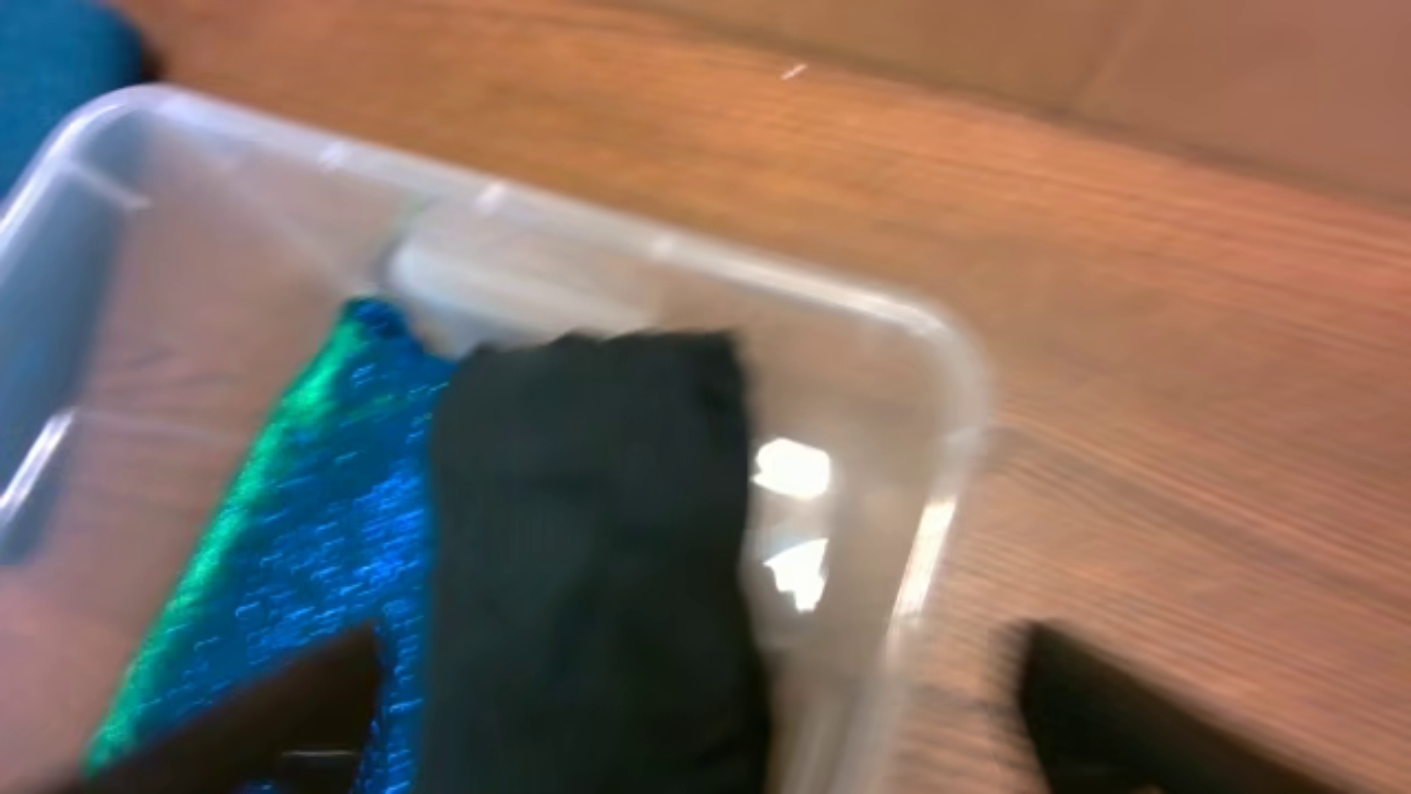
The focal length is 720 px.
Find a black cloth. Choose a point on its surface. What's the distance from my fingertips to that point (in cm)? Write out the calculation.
Where the fingertips would meet: at (697, 656), depth ~ 9.5 cm
Black cloth: at (600, 693), depth ~ 20.0 cm
Forward = object depth - fingertip depth = 20.0 - 9.5 = 10.5 cm
Right of the fingertips ~ -2.7 cm
Down from the fingertips ~ 4.9 cm
Straight-line distance = sqrt(forward**2 + right**2 + down**2) = sqrt(10.5**2 + (-2.7)**2 + 4.9**2) = 11.9 cm
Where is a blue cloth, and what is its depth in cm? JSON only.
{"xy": [71, 47], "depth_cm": 34.7}
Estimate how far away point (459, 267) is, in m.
0.23
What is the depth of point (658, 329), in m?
0.21
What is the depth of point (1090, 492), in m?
0.29
